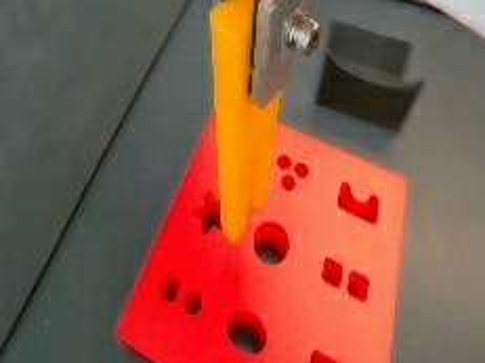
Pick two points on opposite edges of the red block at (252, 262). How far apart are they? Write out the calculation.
Real size ≈ 24.2 cm
Edge pixels: (151, 253), (397, 277)
Apparent size = √((397 - 151)² + (277 - 253)²) = 247 px
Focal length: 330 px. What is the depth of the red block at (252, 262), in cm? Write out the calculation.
Depth = focal length × real size / apparent size = 330 × 24.2 / 247 = 32.3 cm
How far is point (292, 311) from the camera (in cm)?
30.3
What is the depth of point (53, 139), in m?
0.389
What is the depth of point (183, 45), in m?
0.536
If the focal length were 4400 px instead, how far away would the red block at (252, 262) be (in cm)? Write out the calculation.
Depth = focal length × real size / apparent size = 4400 × 24.2 / 247 = 431.1 cm
